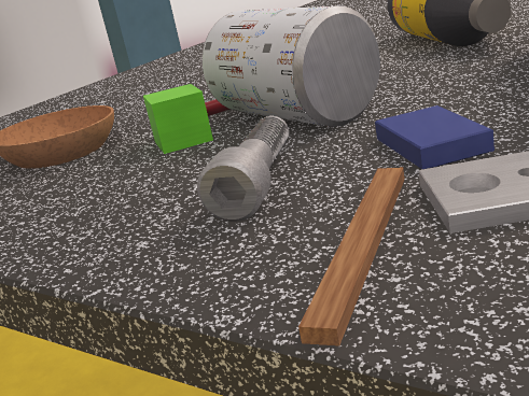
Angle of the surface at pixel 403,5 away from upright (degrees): 9
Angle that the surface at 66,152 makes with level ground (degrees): 54
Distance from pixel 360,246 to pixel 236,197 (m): 0.081
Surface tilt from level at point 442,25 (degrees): 76
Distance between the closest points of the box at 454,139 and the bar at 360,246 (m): 0.012
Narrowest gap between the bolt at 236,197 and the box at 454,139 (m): 0.049
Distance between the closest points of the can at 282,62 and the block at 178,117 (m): 0.013
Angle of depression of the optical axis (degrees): 22
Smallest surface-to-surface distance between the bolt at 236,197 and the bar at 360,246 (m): 0.045
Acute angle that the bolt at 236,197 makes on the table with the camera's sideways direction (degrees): 75
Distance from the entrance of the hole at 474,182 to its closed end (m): 0.007
